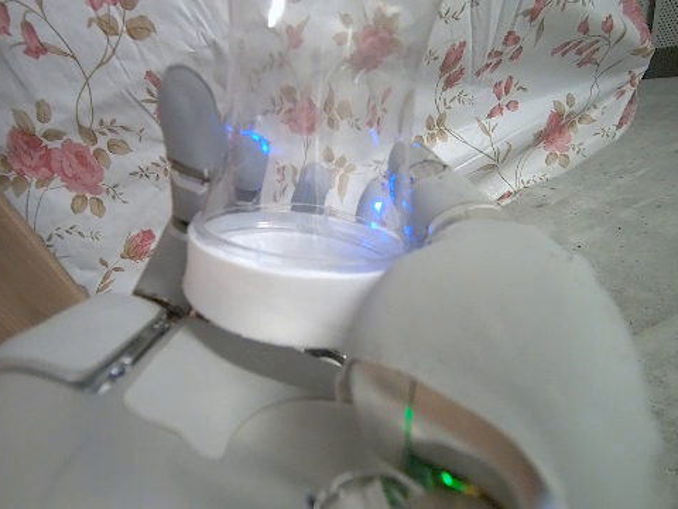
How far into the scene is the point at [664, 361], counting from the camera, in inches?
17.0
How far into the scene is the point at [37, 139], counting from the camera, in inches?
12.7
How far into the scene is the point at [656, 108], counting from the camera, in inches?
38.7
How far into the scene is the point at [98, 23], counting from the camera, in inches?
12.1
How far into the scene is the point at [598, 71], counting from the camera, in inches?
21.9
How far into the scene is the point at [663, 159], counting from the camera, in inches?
30.8
